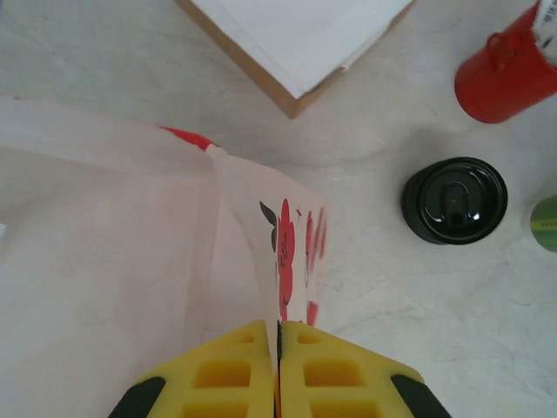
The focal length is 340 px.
[request] Can you estimate how wide the lid at (463, 193) actually is in m? Reply in plain English.
[reply] Somewhere near 0.083 meters.
